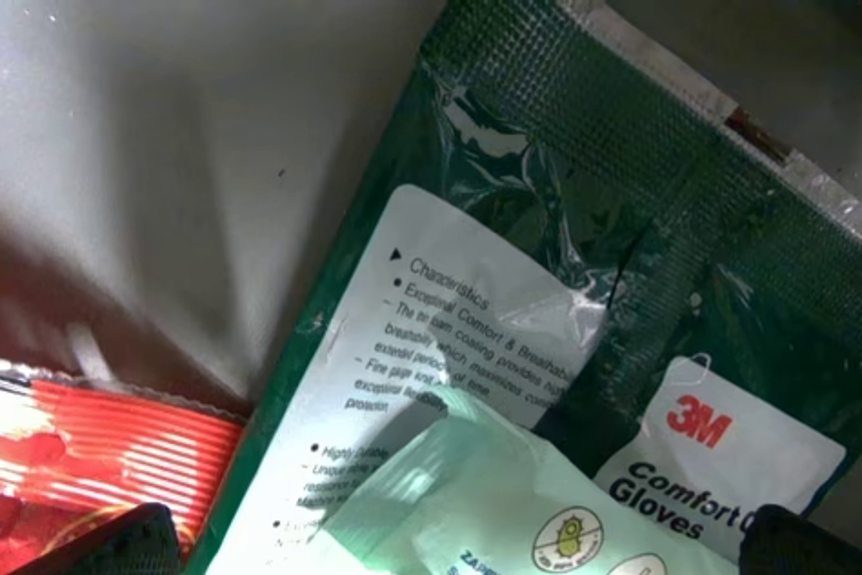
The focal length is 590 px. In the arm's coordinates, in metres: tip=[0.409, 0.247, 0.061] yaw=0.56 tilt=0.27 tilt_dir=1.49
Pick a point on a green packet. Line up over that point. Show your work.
Green packet: pixel (481, 526)
Spot straight below the gripper: (448, 537)
Gap right in the picture ≈ 0.005 m
Gap up in the picture ≈ 0.003 m
Picture right, in the arm's axes = (cos(yaw), sin(yaw)) = (cos(0.56), sin(0.56)) = (0.847, 0.531)
Picture up, in the arm's axes = (-sin(yaw), cos(yaw)) = (-0.531, 0.847)
Move = gap right × picture right + gap up × picture up = 0.005 × (0.847, 0.531) + 0.003 × (-0.531, 0.847) = (0.003, 0.005) m
New position = tip + move = (0.409, 0.247) + (0.003, 0.005) = (0.412, 0.252) m
Length of the move = √(0.003² + 0.005²) = 0.006 m
Already lined up (within 0.02 m)? 0.006 < 0.02, so yes
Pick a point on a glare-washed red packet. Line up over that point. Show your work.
Glare-washed red packet: pixel (17, 455)
Spot straight below the gripper: (448, 537)
Gap right in the picture ≈ -0.072 m
Gap up in the picture ≈ 0.009 m
Picture right, in the arm's axes = (cos(yaw), sin(yaw)) = (cos(0.56), sin(0.56)) = (0.847, 0.531)
Picture up, in the arm's axes = (-sin(yaw), cos(yaw)) = (-0.531, 0.847)
Move = gap right × picture right + gap up × picture up = -0.072 × (0.847, 0.531) + 0.009 × (-0.531, 0.847) = (-0.066, -0.031) m
New position = tip + move = (0.409, 0.247) + (-0.066, -0.031) = (0.343, 0.216) m
Length of the move = √((-0.066)² + (-0.031)²) = 0.073 m
Already lined up (within 0.02 m)? 0.073 ≥ 0.02, so no
